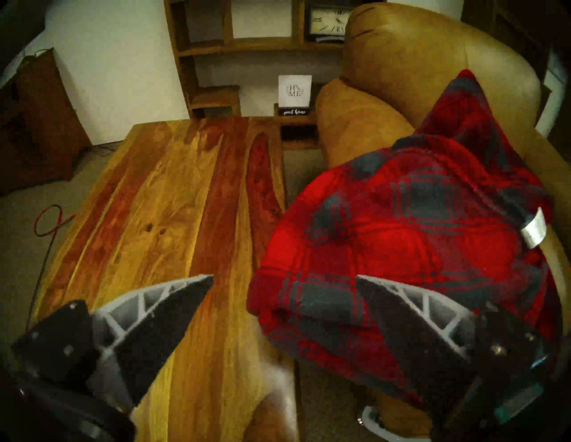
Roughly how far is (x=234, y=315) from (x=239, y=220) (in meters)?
0.23

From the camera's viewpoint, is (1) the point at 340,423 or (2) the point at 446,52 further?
(1) the point at 340,423

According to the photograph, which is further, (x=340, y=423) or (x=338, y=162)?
(x=340, y=423)

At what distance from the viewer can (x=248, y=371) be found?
33.9cm

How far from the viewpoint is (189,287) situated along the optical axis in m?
0.09

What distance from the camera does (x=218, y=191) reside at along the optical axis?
0.61m

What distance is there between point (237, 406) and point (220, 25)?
1.70 metres

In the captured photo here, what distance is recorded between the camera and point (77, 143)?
1423 millimetres

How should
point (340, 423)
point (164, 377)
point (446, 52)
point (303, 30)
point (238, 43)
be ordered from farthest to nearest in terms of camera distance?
point (238, 43), point (303, 30), point (340, 423), point (446, 52), point (164, 377)

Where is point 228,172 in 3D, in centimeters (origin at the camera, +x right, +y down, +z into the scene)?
(-16.8, -14.4, 65.6)

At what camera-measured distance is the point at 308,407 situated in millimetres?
714

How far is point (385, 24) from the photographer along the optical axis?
44.6 centimetres

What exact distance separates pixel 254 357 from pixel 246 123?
2.628ft

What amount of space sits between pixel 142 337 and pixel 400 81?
690 millimetres

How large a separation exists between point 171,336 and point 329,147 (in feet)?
1.72

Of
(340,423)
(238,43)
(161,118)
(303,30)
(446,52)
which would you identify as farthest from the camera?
(161,118)

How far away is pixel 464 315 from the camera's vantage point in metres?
0.06

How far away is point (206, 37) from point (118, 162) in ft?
3.40

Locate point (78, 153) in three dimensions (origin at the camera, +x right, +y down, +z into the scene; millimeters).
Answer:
(-1661, -536, 1455)

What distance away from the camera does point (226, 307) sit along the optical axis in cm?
40.5

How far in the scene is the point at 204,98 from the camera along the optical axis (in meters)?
1.27

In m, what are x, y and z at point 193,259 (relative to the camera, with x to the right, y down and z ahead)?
(-0.199, 0.088, 0.470)
